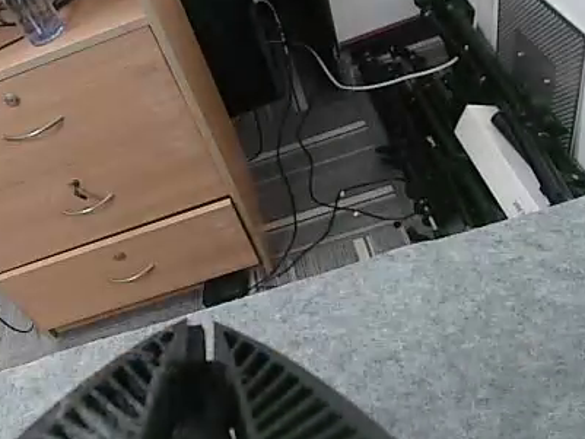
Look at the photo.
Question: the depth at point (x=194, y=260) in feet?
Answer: around 4.2 feet

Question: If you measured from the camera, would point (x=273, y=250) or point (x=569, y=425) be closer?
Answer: point (x=569, y=425)

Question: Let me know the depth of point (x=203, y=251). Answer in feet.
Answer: around 4.1 feet

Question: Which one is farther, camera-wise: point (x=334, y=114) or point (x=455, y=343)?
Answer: point (x=334, y=114)

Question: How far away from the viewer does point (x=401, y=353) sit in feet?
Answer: around 1.2 feet

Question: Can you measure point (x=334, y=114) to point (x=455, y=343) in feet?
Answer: around 4.0 feet

